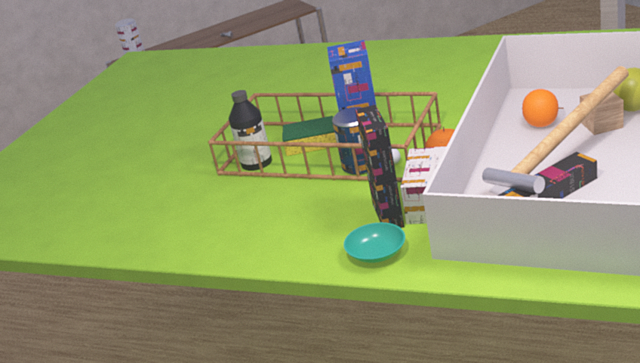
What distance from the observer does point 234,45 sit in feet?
12.848

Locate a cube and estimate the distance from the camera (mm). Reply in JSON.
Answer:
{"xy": [605, 115], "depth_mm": 1498}

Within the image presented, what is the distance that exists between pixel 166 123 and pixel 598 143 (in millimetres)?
971

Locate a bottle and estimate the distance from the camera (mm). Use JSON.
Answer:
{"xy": [248, 131], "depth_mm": 1608}

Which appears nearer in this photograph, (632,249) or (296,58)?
(632,249)

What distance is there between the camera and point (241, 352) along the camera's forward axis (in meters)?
2.598

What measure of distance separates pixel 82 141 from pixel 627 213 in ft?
4.185

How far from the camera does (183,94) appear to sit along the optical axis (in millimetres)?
2065

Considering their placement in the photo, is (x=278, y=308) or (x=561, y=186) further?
(x=278, y=308)

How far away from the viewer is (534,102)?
5.044 feet

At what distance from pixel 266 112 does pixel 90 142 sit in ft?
1.376

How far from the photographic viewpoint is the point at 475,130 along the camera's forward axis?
149.2 centimetres

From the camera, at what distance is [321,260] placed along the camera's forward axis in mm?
1345

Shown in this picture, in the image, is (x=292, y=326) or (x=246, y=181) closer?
(x=246, y=181)

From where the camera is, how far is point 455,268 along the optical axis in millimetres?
1261

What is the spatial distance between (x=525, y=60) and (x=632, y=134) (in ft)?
0.973

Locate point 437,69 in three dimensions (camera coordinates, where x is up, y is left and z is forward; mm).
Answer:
(259, -271, 1906)

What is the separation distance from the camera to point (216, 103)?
1976mm

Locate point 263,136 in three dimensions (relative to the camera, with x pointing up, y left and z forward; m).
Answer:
(0.089, 0.111, 1.634)
